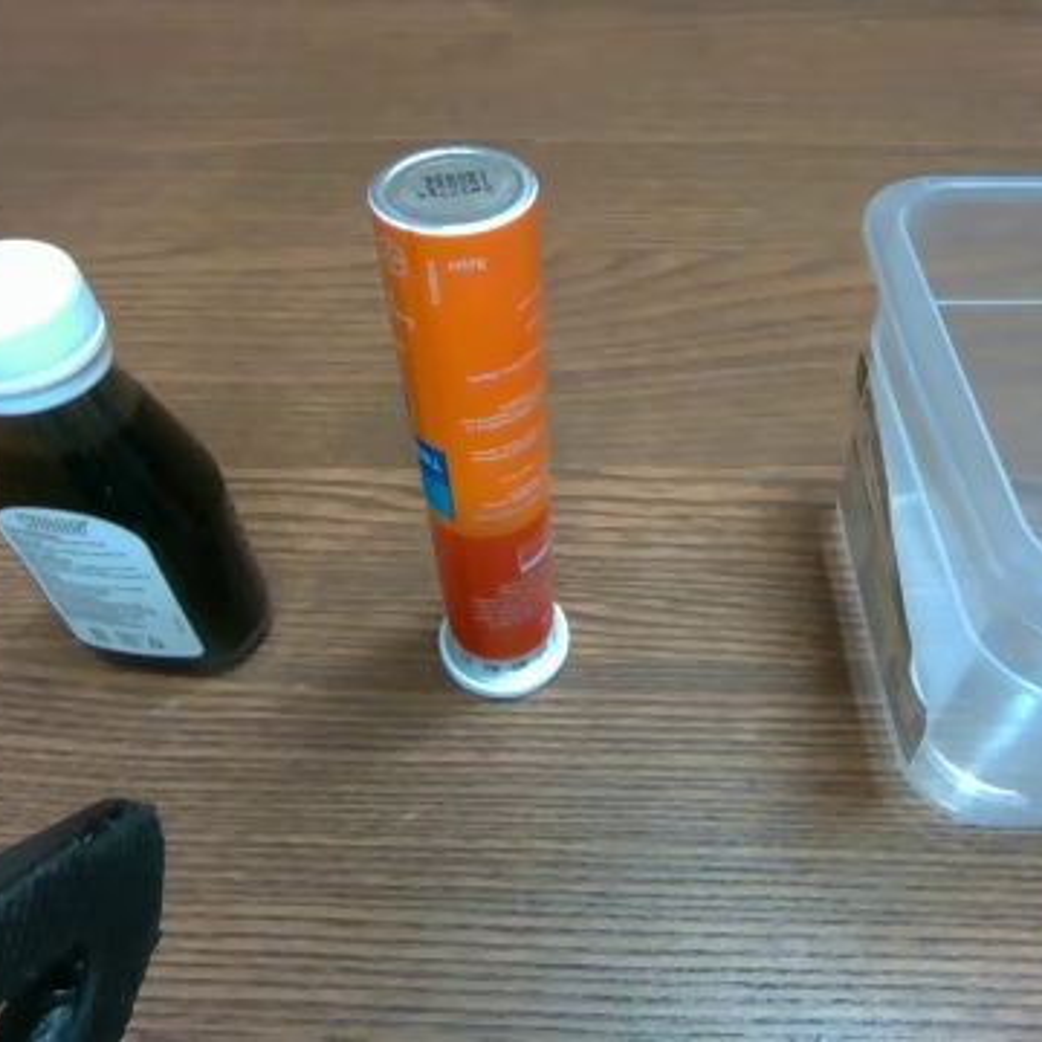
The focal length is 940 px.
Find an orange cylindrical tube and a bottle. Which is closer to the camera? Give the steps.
Orange cylindrical tube: pixel (452, 198), depth: about 14.9 cm
Bottle: pixel (114, 516), depth: about 20.0 cm
Compare the depths: 14.9 < 20.0
Closer to the camera: orange cylindrical tube
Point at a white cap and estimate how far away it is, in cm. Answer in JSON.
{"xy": [4, 308], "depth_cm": 16.8}
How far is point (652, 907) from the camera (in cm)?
21.0
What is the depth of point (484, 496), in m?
0.19
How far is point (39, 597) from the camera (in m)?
0.26
